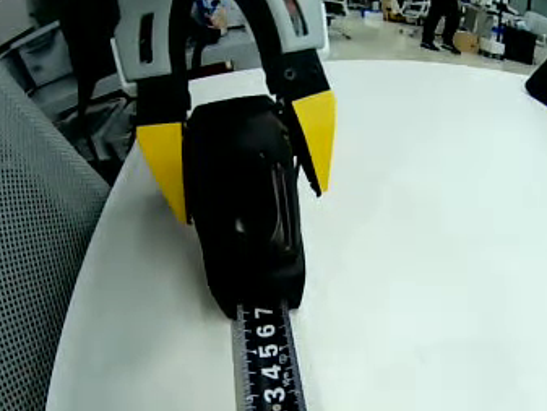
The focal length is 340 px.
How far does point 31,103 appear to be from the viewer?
0.21m

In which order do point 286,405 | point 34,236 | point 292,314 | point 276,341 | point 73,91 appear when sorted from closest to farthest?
point 286,405 → point 276,341 → point 292,314 → point 34,236 → point 73,91

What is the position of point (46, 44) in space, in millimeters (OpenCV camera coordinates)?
(-802, -629, 957)

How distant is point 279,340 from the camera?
0.14m

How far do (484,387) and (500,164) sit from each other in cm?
20.4

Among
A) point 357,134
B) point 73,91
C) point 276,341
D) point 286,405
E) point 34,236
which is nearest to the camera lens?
point 286,405

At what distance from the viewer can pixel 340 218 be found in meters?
0.21

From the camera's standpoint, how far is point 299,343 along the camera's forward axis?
0.471 ft

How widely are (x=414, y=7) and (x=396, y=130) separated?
533.7cm

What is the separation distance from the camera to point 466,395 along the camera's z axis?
11.3 cm

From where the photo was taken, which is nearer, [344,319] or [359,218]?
[344,319]

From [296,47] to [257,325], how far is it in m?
0.12

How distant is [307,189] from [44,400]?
0.712ft

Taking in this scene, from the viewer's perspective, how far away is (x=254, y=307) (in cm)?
14.9

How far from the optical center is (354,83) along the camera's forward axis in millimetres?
402

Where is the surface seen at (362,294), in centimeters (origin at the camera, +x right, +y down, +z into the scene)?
(4.4, 4.3, 16.2)

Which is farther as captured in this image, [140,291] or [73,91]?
[73,91]

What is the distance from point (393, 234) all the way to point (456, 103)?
10.16 inches

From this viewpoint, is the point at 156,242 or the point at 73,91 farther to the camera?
the point at 73,91

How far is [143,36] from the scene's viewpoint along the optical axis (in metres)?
0.14

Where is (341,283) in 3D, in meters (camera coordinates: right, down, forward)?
(0.035, 0.039, 0.168)

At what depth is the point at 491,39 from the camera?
357.0 centimetres

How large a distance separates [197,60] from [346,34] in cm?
368.7
